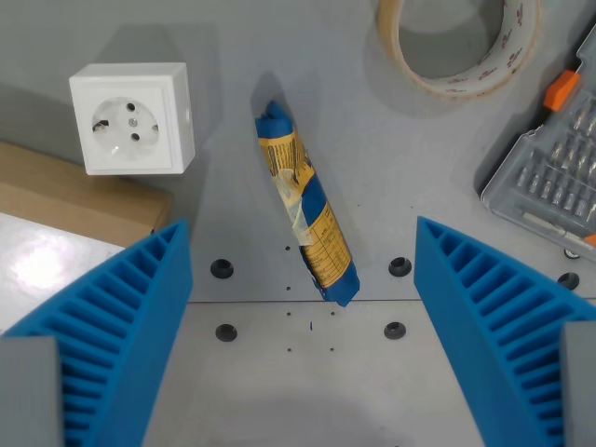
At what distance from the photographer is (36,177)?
0.365m

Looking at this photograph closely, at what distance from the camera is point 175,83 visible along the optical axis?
1.127 feet

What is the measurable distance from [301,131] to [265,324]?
0.164m

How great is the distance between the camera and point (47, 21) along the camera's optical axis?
1.175ft

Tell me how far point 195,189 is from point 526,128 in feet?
0.786

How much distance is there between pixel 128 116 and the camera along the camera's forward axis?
0.359 m

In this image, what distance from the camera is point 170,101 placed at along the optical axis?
0.341 m

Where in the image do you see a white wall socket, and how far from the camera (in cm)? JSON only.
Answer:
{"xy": [134, 118], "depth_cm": 35.9}

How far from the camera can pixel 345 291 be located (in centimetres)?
41.3

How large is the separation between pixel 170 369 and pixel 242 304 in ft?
0.290

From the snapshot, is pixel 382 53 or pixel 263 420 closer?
pixel 382 53

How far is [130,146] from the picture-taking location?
361 millimetres

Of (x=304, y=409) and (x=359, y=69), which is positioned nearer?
(x=359, y=69)

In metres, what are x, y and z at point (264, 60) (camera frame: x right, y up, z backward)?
(-0.024, 0.112, -0.373)

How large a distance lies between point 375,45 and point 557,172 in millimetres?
153

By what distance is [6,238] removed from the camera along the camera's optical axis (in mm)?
364

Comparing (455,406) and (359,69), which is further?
(455,406)

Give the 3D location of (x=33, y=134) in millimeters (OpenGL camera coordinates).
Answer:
(-184, 66, -391)

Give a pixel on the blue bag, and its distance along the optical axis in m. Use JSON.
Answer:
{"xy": [304, 205], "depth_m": 0.382}

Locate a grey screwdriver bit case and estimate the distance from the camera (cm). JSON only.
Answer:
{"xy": [549, 172], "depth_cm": 39.1}
